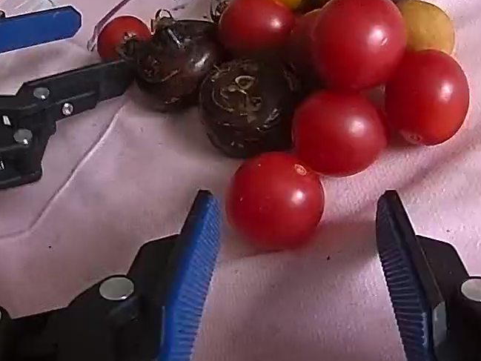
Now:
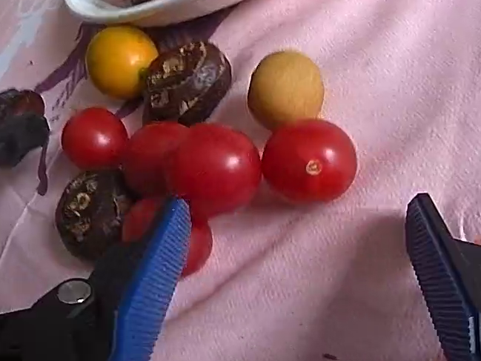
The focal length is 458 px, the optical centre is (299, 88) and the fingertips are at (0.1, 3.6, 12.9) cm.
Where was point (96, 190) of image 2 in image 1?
[257, 76]
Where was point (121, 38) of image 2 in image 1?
out of view
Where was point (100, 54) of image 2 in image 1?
out of view
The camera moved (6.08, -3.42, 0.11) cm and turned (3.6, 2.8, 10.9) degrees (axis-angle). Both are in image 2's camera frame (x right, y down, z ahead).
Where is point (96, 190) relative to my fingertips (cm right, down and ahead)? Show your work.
Same point in image 1: (257, 76)
Lens distortion: too large to triangulate
Depth by eye ≈ 16.2 cm
Right of the camera ≈ -7.9 cm
Down from the camera ≈ 4.0 cm
Offset = (right, down, depth) - fingertips = (-7.9, 4.0, 16.2) - (0.1, 3.6, 12.9) = (-8.0, 0.4, 3.3) cm
Between the fingers? no
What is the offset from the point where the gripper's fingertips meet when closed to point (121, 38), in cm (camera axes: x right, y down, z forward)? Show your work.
Same point in image 1: out of view, so can't triangulate
Depth by eye ≈ 20.4 cm
Right of the camera ≈ -8.4 cm
Down from the camera ≈ -2.3 cm
Offset = (right, down, depth) - fingertips = (-8.4, -2.3, 20.4) - (0.1, 3.6, 12.9) = (-8.5, -5.9, 7.5) cm
Between the fingers? no
